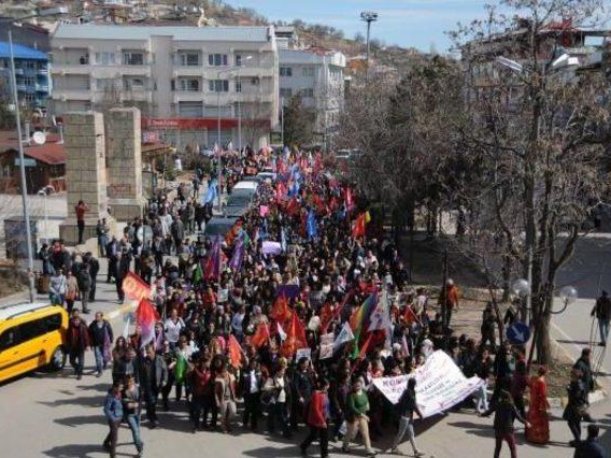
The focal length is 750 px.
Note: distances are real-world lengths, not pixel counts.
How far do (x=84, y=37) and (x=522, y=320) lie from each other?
7004 cm

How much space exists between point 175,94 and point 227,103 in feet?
17.9

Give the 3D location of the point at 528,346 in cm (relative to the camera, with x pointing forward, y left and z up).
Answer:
(1836, -547, -289)

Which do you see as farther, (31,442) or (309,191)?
(309,191)

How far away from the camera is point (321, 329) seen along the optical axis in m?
15.8

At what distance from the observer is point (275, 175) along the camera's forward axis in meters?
43.5

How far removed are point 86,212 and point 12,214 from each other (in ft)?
24.4

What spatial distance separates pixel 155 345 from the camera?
14468mm

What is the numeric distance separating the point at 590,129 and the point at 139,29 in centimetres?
6764

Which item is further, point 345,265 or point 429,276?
point 429,276

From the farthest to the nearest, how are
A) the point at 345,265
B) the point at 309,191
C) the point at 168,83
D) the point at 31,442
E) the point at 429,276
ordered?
the point at 168,83 > the point at 309,191 > the point at 429,276 > the point at 345,265 > the point at 31,442

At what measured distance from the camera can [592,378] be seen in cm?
1459

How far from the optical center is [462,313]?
74.6 feet

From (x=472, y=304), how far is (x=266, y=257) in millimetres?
6804

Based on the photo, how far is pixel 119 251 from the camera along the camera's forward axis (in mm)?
23187

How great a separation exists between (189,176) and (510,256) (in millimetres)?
45170

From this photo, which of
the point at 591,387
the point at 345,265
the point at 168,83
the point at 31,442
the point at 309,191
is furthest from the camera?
the point at 168,83

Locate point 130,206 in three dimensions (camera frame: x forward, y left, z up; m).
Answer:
(34.85, 8.14, 1.03)

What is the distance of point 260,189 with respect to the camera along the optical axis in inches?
1588

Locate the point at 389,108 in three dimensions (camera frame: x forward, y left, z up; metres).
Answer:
(37.57, -4.24, 6.07)

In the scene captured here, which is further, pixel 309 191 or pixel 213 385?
pixel 309 191

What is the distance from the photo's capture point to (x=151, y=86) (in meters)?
78.2

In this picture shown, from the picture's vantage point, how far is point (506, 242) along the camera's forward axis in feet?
63.1
